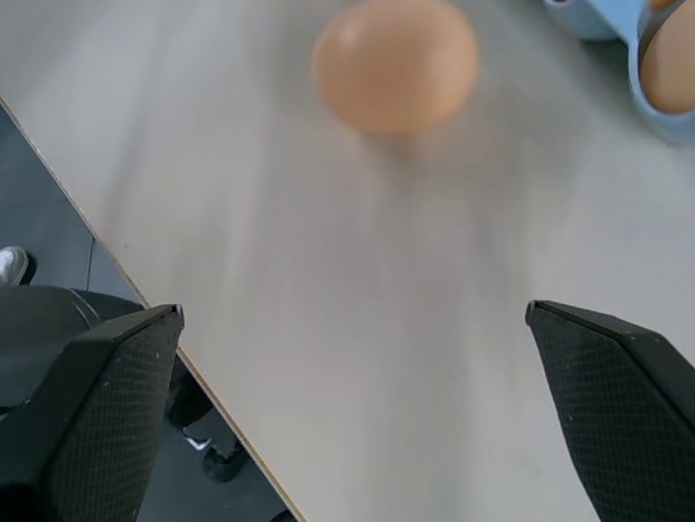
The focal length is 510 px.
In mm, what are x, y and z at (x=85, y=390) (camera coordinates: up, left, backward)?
(-17, 34, -63)

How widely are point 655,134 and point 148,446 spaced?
0.175 m

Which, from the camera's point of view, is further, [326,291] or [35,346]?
[35,346]

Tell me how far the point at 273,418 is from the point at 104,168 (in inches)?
5.39

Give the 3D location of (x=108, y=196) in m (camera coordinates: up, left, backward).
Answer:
(0.027, 0.103, -0.214)

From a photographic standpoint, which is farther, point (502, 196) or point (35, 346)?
point (35, 346)

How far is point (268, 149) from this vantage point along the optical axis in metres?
0.202

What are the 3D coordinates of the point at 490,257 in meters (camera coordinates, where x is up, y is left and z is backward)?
(0.001, -0.046, -0.165)

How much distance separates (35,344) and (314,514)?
1.017ft

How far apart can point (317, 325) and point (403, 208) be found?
0.051 metres

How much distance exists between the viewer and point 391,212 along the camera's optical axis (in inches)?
7.06

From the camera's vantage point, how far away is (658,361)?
0.071 meters

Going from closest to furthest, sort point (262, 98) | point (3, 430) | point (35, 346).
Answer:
1. point (3, 430)
2. point (262, 98)
3. point (35, 346)

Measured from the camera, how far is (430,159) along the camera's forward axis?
0.600 ft

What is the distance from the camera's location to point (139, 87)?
9.17 inches

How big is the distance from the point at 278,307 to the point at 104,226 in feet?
0.293

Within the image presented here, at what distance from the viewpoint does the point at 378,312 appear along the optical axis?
167 mm

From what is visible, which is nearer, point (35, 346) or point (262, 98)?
point (262, 98)

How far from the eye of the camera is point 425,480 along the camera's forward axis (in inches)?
5.72

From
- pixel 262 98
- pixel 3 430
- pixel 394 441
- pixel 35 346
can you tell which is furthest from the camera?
pixel 35 346

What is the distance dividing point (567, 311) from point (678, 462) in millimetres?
36

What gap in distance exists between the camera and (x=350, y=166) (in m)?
0.190

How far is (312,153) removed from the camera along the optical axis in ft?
0.643
